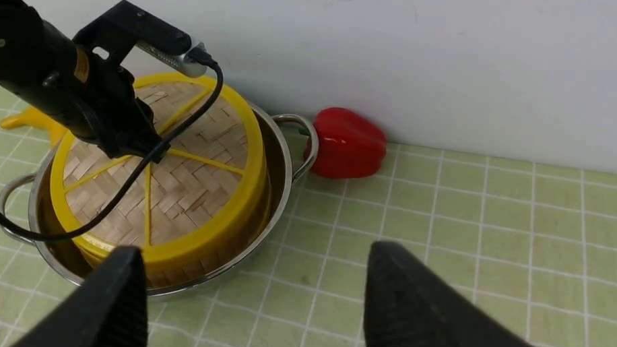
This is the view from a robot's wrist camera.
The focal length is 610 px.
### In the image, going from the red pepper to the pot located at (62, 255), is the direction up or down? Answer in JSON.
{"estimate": "down"}

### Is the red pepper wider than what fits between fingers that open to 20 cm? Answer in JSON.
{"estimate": false}

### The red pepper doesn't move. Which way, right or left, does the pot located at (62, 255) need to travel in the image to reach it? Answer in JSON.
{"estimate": "right"}

